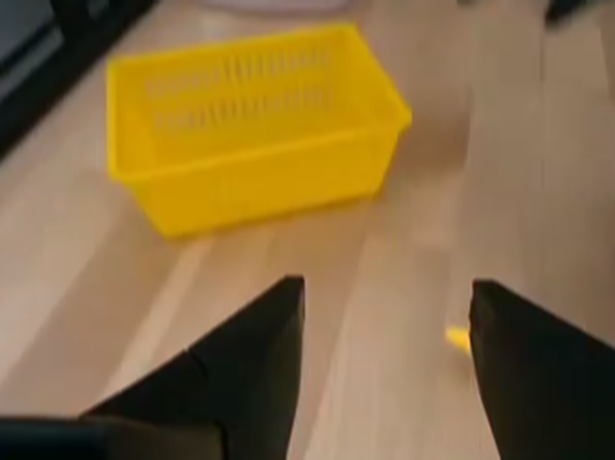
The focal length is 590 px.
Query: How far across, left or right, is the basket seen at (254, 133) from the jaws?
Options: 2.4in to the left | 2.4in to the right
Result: 2.4in to the left
